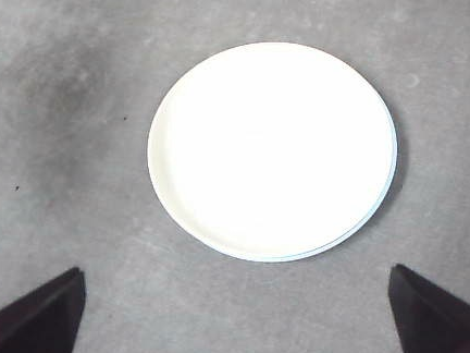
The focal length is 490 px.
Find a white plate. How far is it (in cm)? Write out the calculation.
Pixel: (272, 149)
Endpoints: (190, 233), (354, 69)
Apparent span = √((354 − 190)² + (233 − 69)²) = 232 px
Physical span ≈ 20.1 cm
Distance = focal length × physical span / apparent span = 490 × 20.1 / 232 = 42.5 cm
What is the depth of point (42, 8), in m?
0.586
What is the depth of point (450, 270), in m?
0.364
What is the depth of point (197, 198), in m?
0.425
